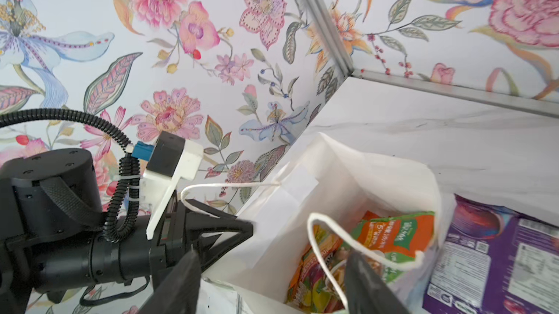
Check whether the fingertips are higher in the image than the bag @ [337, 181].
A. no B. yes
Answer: A
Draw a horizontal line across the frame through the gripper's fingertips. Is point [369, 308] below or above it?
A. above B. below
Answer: B
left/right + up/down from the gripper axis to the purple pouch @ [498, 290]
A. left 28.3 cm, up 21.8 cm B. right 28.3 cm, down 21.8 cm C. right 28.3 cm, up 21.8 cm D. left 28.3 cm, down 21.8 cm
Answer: B
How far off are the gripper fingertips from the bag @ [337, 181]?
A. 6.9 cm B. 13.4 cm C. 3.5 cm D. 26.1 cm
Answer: D
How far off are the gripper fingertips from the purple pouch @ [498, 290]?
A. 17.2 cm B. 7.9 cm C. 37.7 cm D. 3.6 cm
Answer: C
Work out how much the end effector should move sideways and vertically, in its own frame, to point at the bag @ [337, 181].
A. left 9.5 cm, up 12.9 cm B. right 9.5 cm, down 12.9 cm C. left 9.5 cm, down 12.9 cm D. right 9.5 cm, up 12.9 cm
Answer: B
